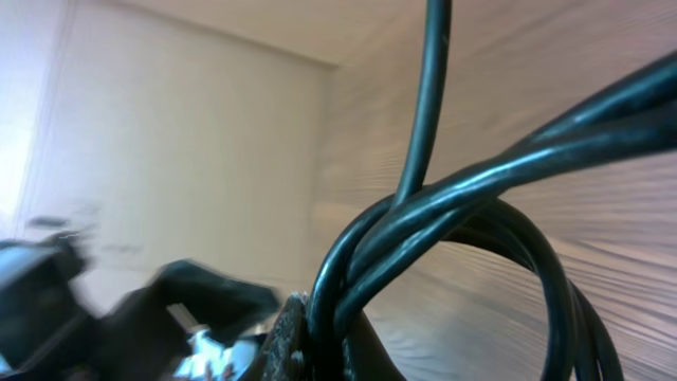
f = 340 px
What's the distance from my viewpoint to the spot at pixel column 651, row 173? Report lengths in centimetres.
About 23.3 centimetres.
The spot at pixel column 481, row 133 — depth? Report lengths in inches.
About 15.3 inches.
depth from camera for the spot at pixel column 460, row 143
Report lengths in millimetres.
About 422 millimetres.
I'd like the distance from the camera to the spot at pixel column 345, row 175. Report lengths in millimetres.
About 779 millimetres.
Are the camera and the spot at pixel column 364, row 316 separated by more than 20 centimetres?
No.
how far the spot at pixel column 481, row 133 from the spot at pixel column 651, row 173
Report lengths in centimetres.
About 17.2 centimetres.
